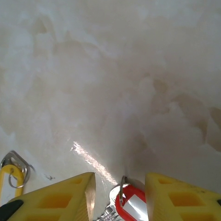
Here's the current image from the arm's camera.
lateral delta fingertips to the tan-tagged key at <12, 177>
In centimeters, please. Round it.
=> Left: 8 centimeters
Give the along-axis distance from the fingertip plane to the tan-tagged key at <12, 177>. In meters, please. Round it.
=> Roughly 0.03 meters
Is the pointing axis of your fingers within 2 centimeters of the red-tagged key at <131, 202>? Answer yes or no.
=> No
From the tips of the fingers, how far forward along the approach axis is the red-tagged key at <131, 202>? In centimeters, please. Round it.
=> Roughly 1 centimeter
